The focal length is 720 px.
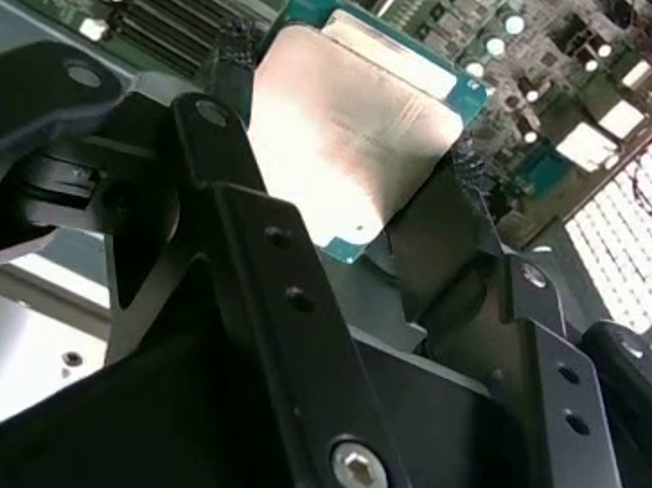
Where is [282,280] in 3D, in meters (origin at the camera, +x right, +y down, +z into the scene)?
(-0.005, 0.004, 0.081)

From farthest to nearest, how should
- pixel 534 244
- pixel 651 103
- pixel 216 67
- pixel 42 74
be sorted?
pixel 534 244
pixel 651 103
pixel 216 67
pixel 42 74

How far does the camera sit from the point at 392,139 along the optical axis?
143 mm

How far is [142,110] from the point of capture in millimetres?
109

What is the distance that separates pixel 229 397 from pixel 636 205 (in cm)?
26.9

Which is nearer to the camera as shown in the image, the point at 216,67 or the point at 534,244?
the point at 216,67

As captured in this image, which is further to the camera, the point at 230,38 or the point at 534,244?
the point at 534,244

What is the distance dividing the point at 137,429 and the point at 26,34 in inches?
10.39

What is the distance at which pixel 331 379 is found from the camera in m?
0.072

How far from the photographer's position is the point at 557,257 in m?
0.329

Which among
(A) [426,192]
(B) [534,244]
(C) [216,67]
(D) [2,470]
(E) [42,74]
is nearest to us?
(D) [2,470]

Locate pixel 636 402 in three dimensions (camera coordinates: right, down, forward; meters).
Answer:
(0.044, 0.022, 0.106)

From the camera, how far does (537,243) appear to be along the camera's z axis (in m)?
0.344

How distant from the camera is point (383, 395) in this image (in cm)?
8.4

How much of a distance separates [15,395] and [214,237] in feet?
1.264

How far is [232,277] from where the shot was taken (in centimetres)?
7.9

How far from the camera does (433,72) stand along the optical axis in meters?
0.137

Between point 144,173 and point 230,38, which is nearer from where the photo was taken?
point 144,173

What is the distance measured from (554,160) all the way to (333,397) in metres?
0.304

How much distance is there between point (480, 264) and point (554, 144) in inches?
8.38

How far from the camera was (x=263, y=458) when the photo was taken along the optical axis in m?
0.066

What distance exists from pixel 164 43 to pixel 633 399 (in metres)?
0.258

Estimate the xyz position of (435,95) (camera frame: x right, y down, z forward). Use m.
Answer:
(0.021, -0.029, 0.139)
